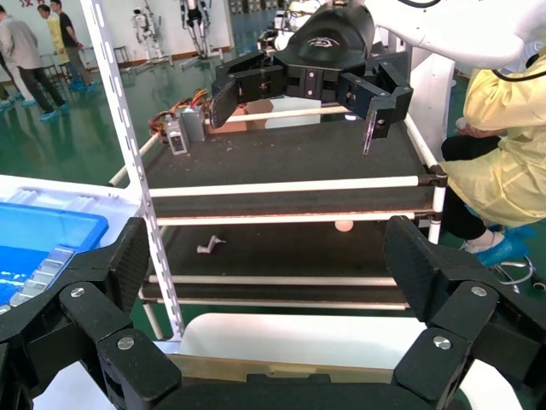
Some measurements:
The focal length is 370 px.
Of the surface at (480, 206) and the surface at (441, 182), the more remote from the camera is the surface at (480, 206).
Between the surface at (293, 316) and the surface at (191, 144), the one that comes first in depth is the surface at (293, 316).
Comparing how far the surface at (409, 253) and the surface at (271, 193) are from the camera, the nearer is the surface at (409, 253).
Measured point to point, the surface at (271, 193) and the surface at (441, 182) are 1.8 ft apart.
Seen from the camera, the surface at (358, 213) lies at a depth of 4.0 ft.
